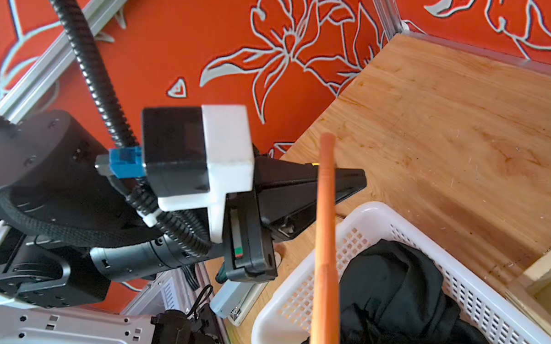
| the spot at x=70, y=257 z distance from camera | 24.5cm |
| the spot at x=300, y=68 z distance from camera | 77.5cm |
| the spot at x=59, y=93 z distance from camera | 61.6cm |
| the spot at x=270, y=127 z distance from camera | 81.0cm |
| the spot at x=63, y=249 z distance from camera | 24.6cm |
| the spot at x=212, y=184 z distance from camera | 17.2cm |
